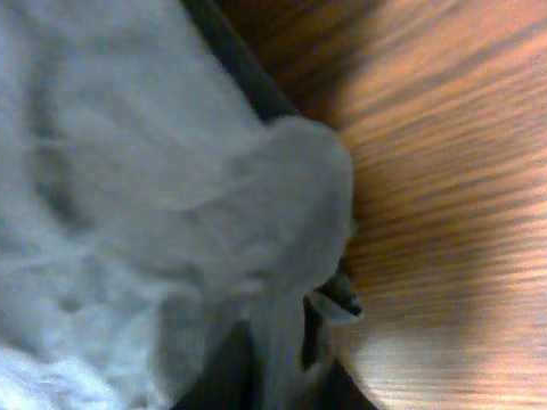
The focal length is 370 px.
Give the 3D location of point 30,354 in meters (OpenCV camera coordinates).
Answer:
(-0.146, 0.090, 0.219)

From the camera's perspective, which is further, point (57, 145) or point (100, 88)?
point (57, 145)

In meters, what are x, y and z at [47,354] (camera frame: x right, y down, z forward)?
(-0.128, 0.085, 0.207)

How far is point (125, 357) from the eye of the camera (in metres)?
0.16

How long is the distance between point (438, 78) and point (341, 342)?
72 millimetres

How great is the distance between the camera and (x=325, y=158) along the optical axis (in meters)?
0.09

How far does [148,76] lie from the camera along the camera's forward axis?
10.5cm

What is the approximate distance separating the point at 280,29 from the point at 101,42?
0.186 ft

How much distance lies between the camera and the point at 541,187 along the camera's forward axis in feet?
0.22

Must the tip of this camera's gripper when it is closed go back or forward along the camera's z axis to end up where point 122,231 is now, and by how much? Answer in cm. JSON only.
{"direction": "forward", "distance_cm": 3.9}

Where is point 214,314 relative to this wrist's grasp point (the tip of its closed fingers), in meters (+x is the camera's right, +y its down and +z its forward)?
(-0.019, 0.000, 0.023)

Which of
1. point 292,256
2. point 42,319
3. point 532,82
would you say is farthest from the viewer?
point 42,319

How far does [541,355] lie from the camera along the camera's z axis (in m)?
0.08

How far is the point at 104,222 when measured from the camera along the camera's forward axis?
0.451 feet

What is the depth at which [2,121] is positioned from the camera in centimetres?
14.6

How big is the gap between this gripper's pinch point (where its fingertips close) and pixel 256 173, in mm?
43

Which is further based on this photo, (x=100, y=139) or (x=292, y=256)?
(x=100, y=139)

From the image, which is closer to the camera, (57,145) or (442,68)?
(442,68)

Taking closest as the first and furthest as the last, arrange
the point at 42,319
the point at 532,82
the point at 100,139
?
the point at 532,82 < the point at 100,139 < the point at 42,319

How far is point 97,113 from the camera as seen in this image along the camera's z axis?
0.12 m

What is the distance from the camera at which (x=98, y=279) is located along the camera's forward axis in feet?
0.50

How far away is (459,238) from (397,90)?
0.03 metres

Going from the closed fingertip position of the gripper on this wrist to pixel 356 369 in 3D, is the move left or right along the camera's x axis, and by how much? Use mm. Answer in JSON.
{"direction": "right", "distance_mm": 23}

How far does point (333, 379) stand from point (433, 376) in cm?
4.3

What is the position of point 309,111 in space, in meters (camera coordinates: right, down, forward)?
(0.009, -0.023, 0.089)

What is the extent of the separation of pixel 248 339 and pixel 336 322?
32 mm

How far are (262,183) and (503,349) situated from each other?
67 millimetres
